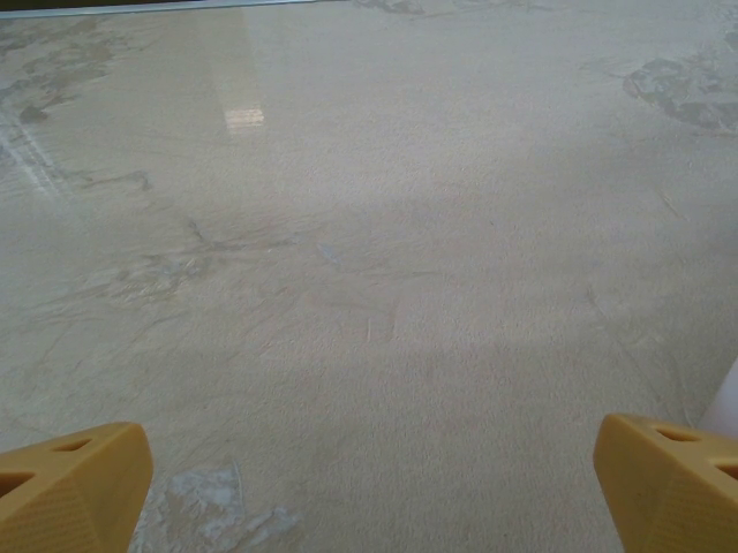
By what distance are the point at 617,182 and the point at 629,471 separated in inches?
7.11

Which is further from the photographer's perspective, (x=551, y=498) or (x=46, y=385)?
(x=46, y=385)

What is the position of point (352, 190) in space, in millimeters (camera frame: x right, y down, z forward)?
(-6, -41, 222)

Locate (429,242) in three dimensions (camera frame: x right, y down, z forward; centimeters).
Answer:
(2.9, -1.4, 20.1)

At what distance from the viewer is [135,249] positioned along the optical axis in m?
0.201

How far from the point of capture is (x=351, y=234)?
0.204 meters

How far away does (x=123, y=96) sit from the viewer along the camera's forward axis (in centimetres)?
27.4

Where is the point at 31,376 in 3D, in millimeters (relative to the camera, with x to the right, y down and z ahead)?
(-123, 38, 165)

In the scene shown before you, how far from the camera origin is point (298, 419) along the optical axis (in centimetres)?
15.4

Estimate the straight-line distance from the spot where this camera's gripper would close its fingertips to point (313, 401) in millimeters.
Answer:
68

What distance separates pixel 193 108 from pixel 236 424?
19.6 centimetres

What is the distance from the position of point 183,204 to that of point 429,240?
4.69 inches

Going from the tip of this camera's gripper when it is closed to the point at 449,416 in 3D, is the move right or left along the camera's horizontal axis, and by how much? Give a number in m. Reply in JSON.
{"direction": "right", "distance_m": 0.028}

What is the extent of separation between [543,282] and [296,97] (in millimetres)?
181

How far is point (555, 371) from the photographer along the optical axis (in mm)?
164

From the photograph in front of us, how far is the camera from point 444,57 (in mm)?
298

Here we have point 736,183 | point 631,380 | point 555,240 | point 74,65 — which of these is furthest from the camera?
point 74,65

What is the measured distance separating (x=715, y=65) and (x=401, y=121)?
215 millimetres

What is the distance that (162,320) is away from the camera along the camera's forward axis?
17.8 cm

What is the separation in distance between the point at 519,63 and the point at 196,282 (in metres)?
0.245

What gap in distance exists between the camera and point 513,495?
13.9 centimetres

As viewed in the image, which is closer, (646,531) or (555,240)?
(646,531)

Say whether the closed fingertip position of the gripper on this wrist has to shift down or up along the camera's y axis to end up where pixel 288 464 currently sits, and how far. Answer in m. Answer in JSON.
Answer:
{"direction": "down", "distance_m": 0.028}

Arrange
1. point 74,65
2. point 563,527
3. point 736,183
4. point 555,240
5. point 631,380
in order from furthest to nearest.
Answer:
point 74,65
point 736,183
point 555,240
point 631,380
point 563,527

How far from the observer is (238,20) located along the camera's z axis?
0.334 metres

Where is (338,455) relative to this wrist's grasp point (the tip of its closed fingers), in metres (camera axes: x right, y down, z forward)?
(-0.009, 0.025, 0.053)

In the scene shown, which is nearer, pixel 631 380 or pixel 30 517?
pixel 30 517
